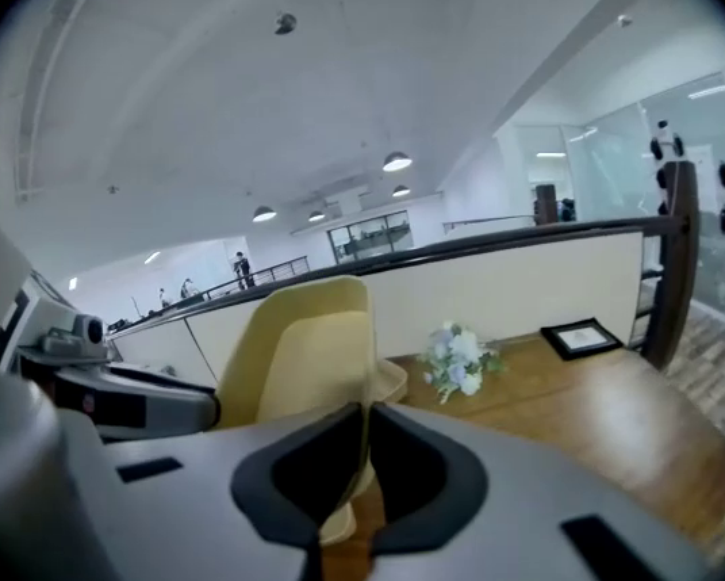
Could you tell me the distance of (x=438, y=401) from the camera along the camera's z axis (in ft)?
1.237

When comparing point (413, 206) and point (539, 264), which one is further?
point (413, 206)

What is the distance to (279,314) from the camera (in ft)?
0.594

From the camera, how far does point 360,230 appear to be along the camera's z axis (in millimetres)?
6217

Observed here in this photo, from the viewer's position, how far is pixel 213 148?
8.372ft

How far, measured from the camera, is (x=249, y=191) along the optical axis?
4.195 metres

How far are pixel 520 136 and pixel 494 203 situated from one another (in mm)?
1151

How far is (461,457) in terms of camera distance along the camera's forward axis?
51 millimetres

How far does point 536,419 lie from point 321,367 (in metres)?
0.392

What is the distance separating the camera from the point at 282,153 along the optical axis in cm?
343.1

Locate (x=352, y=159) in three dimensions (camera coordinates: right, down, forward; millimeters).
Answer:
(-249, -3069, 4335)

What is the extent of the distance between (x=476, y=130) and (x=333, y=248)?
4953mm

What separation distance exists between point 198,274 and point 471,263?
629.8 centimetres

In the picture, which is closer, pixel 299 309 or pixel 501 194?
pixel 299 309

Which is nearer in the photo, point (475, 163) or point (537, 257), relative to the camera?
point (537, 257)

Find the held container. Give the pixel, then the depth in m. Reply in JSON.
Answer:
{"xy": [302, 343], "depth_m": 0.172}

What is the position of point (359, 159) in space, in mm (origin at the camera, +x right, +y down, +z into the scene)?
(-94, -3109, 4392)

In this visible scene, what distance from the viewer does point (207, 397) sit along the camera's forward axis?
0.311 feet
